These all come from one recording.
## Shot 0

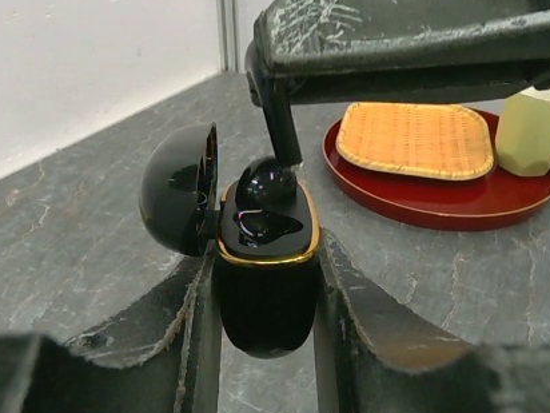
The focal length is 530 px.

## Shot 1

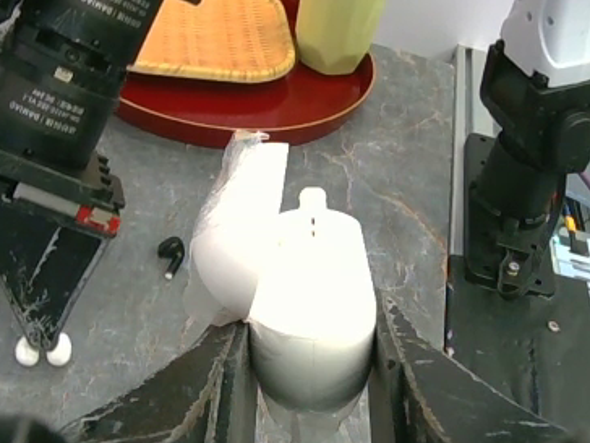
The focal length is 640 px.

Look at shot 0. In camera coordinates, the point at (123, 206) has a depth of 24.6 in.
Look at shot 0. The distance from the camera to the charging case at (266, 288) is 4.3 in.
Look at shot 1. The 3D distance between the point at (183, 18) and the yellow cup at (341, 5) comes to 6.9 in.
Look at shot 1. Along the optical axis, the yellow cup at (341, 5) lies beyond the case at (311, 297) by 19.0 in.
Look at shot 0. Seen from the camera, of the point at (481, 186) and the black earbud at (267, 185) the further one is the point at (481, 186).
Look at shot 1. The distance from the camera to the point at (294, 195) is 20.2 in.
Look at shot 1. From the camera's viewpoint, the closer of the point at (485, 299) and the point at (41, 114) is the point at (41, 114).
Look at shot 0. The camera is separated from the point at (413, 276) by 20.5 in.
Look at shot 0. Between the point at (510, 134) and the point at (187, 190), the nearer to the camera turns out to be the point at (187, 190).
